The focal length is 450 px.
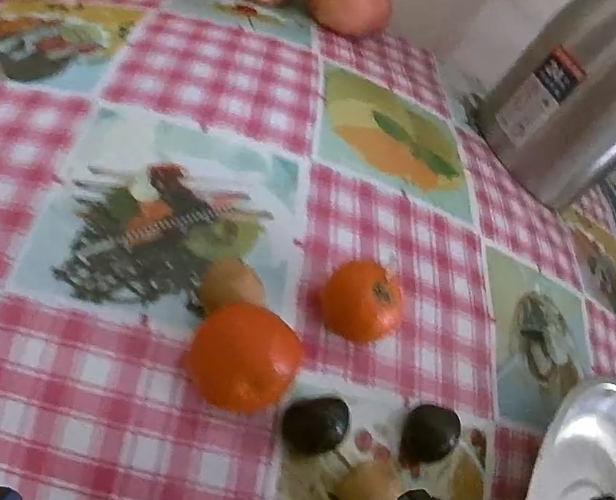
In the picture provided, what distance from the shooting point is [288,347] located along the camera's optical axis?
15.1cm

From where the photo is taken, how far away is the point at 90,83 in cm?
22.6

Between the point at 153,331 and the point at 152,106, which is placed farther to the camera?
the point at 152,106

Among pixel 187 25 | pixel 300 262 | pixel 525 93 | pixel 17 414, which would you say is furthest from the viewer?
pixel 525 93

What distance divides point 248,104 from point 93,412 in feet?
0.633

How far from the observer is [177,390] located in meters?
0.158

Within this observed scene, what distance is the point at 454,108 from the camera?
37.9 centimetres

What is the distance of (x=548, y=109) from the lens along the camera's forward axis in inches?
12.43

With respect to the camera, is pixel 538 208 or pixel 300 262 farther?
pixel 538 208

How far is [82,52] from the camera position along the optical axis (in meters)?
0.239

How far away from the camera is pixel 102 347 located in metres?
0.154

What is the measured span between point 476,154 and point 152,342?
0.965 ft

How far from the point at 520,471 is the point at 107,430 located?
0.697ft

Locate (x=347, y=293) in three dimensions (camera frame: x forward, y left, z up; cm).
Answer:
(18.2, -1.6, -1.7)

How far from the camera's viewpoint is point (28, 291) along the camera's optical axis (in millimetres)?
153

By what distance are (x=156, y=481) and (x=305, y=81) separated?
0.850ft

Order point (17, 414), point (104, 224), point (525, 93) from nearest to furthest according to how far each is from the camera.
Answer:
point (17, 414)
point (104, 224)
point (525, 93)

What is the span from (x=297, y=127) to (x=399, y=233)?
0.085 metres

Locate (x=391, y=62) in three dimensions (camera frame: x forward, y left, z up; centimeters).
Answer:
(37.7, -8.1, 17.1)

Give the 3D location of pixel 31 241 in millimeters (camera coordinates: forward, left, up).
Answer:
(165, 115, 9)

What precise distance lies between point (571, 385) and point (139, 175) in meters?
0.295

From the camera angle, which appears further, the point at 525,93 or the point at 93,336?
the point at 525,93

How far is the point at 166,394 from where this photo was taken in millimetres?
155
